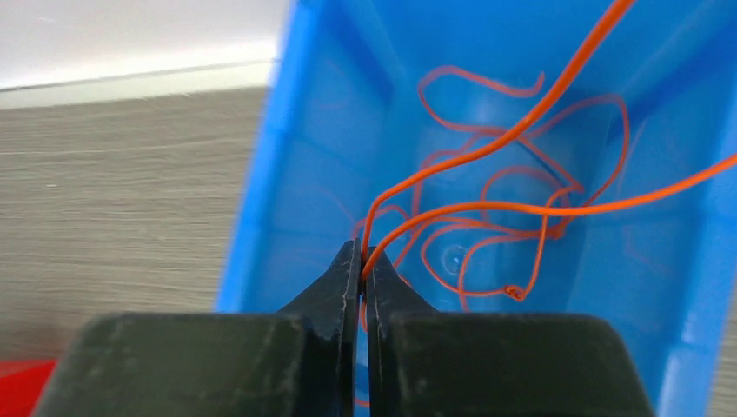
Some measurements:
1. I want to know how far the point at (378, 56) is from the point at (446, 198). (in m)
0.090 m
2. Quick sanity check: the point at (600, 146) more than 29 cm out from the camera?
no
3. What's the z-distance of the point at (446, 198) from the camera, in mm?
227 mm
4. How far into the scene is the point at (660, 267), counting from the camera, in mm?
120 mm
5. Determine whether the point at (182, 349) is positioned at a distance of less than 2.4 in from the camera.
yes
